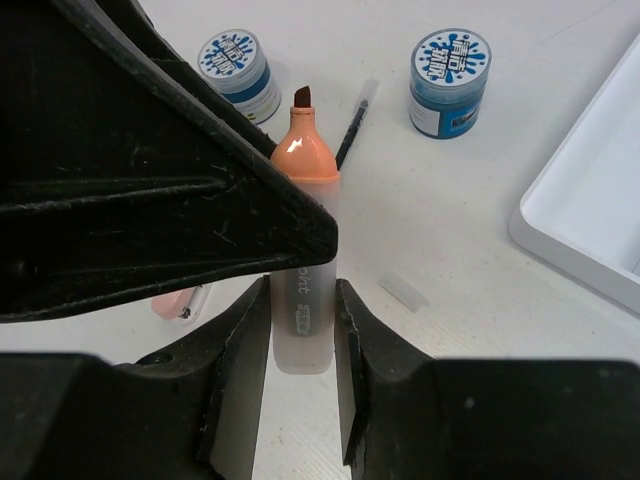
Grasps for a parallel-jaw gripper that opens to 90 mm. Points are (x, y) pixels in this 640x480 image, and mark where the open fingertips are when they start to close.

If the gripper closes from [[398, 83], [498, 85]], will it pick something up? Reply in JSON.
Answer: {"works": true}

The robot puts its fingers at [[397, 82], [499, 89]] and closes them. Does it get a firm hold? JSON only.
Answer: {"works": true}

